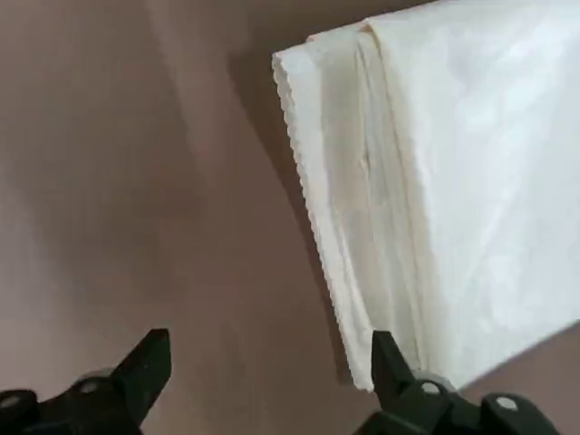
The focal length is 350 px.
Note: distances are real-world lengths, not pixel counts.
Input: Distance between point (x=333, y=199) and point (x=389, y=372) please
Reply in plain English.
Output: In the real scene, point (x=333, y=199) and point (x=389, y=372) are separated by 10.3 cm, point to point.
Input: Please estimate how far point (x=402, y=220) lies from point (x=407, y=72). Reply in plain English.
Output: The real-world distance between point (x=402, y=220) and point (x=407, y=72) is approximately 8.0 cm.
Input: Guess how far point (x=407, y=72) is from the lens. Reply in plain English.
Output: The range from the camera to point (x=407, y=72) is 17.5 cm.
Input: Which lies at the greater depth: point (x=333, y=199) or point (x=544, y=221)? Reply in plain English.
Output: From the camera's viewpoint, the farther of point (x=333, y=199) and point (x=544, y=221) is point (x=544, y=221).
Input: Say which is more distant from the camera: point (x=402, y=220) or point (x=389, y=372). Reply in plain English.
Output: From the camera's viewpoint, the farther of point (x=402, y=220) and point (x=389, y=372) is point (x=402, y=220).
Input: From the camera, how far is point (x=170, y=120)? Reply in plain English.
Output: The distance between the lens and point (x=170, y=120) is 17.5 cm.
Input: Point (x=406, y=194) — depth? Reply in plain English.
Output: The camera sees point (x=406, y=194) at a depth of 19.9 cm.
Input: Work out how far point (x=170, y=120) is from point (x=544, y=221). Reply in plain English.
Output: The distance from point (x=170, y=120) to point (x=544, y=221) is 23.7 cm.
